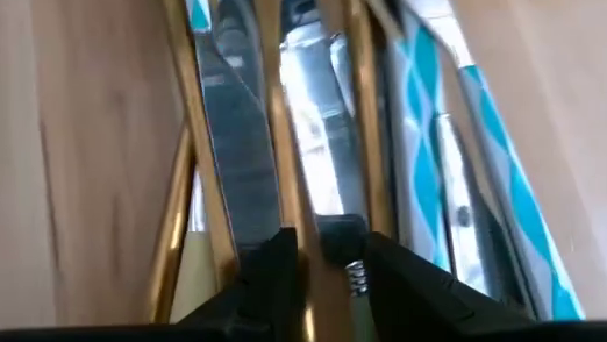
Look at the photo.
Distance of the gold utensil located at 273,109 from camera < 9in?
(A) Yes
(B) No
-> A
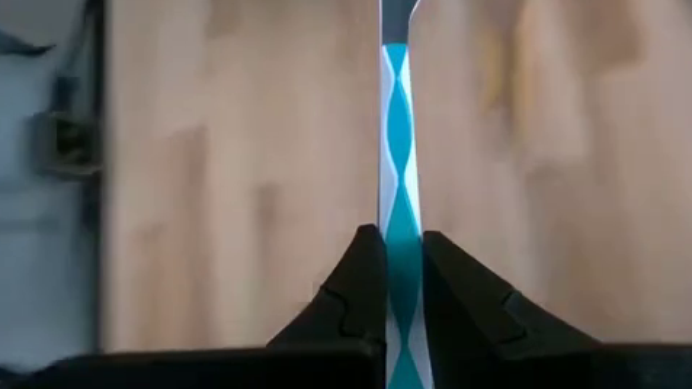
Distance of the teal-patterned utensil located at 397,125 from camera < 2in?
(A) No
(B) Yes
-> A
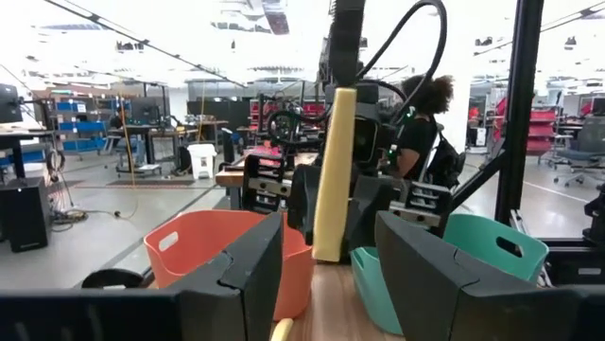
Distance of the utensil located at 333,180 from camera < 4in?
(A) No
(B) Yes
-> A
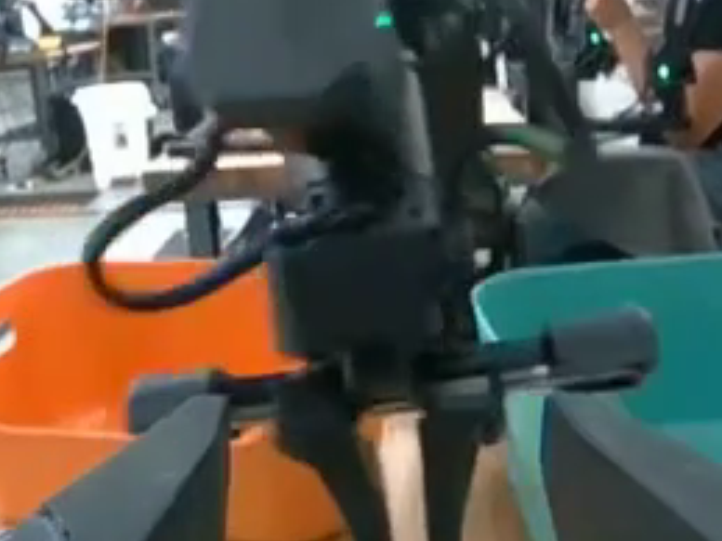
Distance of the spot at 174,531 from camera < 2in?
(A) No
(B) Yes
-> A
